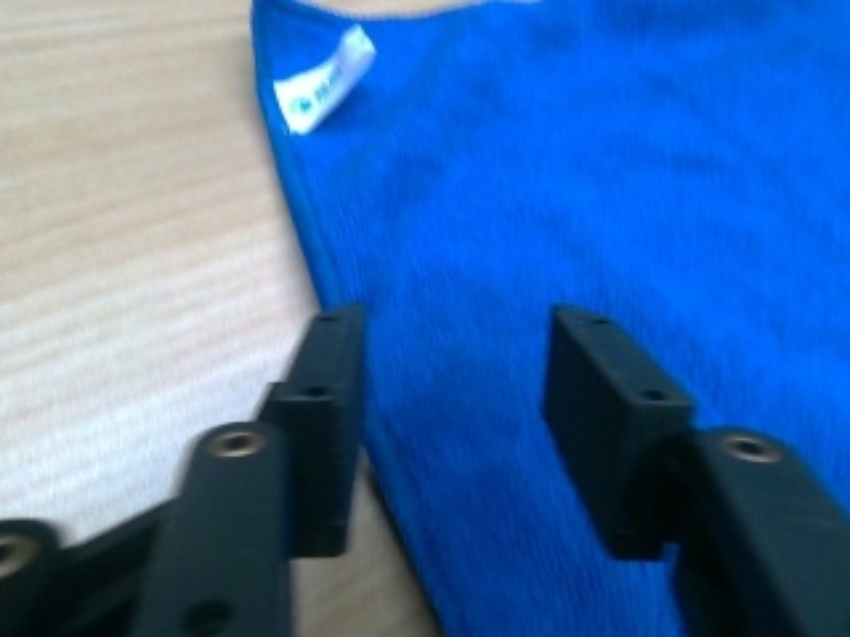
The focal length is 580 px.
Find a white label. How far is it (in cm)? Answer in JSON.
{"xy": [325, 80], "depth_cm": 18.0}
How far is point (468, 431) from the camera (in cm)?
13.2
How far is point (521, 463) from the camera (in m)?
0.127
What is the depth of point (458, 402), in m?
0.135
